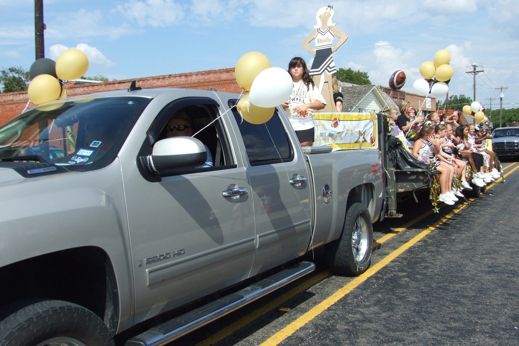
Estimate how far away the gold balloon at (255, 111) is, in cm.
355.5
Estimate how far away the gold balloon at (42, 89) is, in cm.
457.8
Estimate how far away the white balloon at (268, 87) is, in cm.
334.0
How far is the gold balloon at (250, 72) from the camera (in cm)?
378.3
